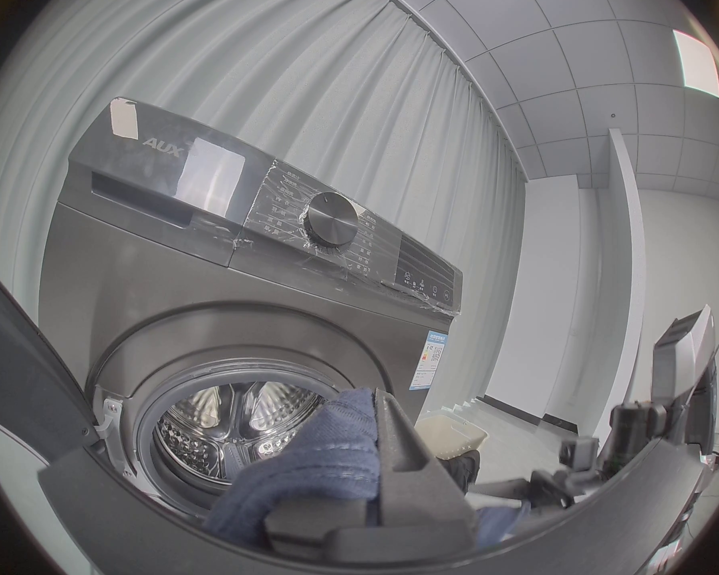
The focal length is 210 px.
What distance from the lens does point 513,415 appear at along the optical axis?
1.676 meters

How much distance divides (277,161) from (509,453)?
1896 mm

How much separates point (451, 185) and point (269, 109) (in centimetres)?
110.2

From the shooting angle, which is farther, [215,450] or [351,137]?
[351,137]

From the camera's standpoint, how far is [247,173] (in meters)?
0.171

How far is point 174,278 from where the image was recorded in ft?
0.497

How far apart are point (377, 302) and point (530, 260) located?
8.709 ft

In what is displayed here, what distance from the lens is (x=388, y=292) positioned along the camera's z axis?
0.275 m

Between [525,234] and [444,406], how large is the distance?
7.318ft

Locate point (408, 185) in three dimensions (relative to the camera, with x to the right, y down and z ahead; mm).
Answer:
(249, -523, 987)

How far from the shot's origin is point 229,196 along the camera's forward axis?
0.531 feet

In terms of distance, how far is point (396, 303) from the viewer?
288mm

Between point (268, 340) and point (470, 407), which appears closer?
point (268, 340)

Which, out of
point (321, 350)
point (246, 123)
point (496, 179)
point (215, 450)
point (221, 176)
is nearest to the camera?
point (221, 176)

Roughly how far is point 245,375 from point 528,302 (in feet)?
8.644

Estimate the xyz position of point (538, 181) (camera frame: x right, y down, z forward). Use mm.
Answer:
(2453, -1450, 2069)

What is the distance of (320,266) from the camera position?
0.221 meters

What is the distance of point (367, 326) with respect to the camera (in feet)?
0.883

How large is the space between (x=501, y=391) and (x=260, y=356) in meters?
2.575

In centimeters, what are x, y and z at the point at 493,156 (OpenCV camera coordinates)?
(128.5, -126.4, 156.1)

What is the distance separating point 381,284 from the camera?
263 millimetres

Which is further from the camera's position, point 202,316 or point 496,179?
point 496,179

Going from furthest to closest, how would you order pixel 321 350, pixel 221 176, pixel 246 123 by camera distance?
pixel 246 123
pixel 321 350
pixel 221 176
